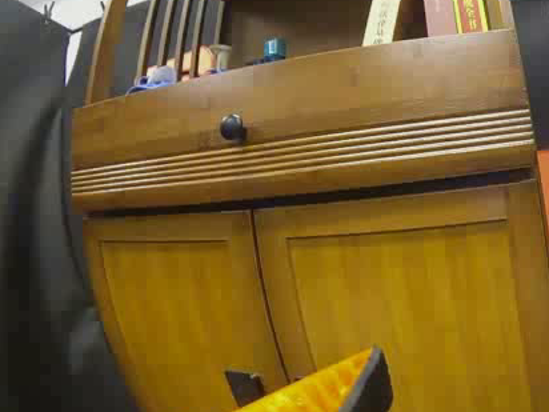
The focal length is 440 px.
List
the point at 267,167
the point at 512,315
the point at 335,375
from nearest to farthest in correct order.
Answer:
the point at 335,375 → the point at 512,315 → the point at 267,167

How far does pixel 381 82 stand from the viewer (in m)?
0.38

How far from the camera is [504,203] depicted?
1.090 feet

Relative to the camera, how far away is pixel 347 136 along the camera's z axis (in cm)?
38.9

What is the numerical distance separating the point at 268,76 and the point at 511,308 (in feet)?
1.15

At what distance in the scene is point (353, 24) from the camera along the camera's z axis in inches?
31.80

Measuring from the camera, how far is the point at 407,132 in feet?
1.20

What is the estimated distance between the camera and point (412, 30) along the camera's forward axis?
55.8 centimetres

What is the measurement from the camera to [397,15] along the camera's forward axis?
1.764 ft

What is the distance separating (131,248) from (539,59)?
34.14 inches

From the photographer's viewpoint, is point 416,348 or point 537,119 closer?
point 416,348

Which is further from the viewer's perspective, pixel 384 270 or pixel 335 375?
pixel 384 270

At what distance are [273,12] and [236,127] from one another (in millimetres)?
620

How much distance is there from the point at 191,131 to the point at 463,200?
0.969ft

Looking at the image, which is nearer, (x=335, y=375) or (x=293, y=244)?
(x=335, y=375)

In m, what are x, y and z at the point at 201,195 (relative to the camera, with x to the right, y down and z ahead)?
(-0.078, -0.010, 0.451)

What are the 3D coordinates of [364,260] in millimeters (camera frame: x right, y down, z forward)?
(82, 58, 394)

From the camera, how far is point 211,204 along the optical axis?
1.533ft

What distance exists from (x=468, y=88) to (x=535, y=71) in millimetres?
569

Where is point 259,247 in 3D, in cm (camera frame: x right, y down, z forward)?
(-1.7, 4.7, 44.0)

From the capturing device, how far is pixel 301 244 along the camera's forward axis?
1.382 ft

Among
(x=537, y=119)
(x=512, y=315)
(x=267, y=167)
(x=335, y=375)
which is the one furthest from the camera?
(x=537, y=119)

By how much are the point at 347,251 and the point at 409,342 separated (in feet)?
0.38
